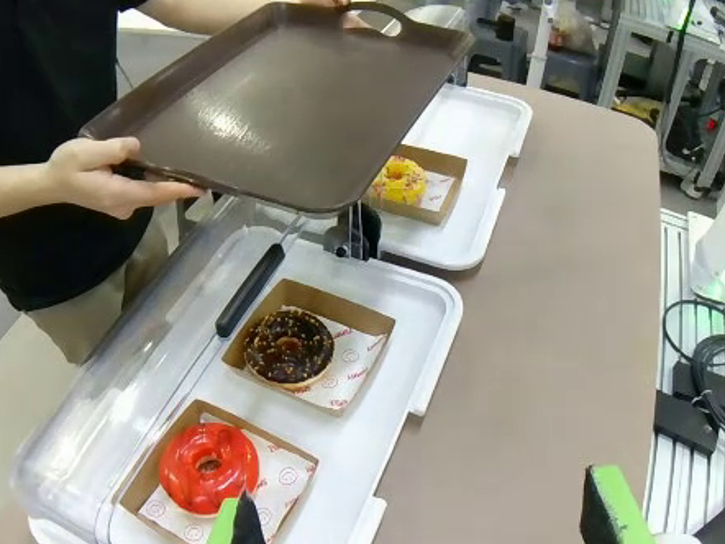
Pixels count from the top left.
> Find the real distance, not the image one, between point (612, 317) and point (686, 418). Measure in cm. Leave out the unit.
21.8
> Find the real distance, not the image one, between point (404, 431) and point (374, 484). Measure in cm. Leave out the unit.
7.7
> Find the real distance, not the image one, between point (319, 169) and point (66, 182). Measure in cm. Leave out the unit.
23.4
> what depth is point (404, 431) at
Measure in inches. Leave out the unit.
22.7
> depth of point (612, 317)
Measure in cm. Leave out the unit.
69.0
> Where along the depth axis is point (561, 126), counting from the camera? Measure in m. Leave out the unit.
0.989
